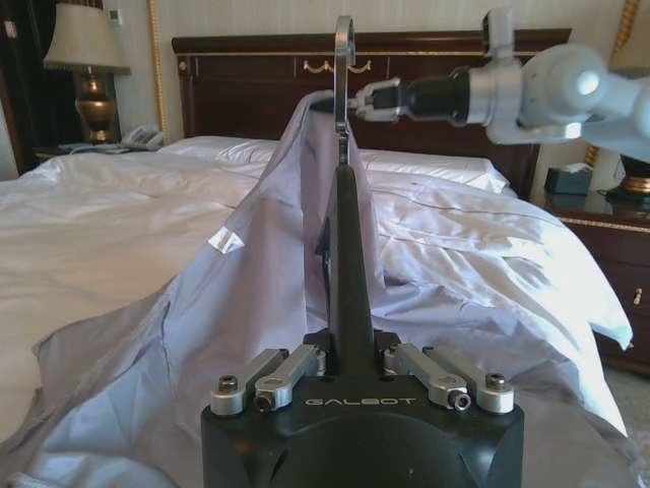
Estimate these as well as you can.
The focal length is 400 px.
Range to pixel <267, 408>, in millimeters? Approximately 142 millimeters
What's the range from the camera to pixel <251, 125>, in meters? Approximately 2.244 meters
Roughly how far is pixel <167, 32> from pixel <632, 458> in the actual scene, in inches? Approximately 106.8 inches
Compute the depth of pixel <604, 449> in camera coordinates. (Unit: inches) Approximately 14.4 inches
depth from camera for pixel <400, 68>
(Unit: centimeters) Approximately 184.8 centimeters
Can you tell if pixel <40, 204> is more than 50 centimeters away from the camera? Yes
